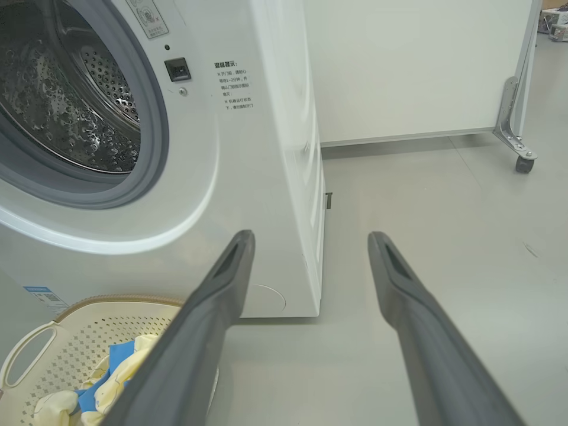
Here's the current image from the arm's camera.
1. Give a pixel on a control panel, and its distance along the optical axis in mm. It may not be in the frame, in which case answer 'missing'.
missing
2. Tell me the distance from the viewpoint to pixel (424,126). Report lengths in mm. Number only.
890
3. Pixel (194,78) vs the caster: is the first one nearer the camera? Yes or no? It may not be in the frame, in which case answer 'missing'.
yes
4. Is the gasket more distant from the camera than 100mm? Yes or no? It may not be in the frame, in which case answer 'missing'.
yes
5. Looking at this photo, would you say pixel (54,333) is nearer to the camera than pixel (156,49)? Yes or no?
no
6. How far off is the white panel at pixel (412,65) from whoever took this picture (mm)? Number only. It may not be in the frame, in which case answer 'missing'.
788
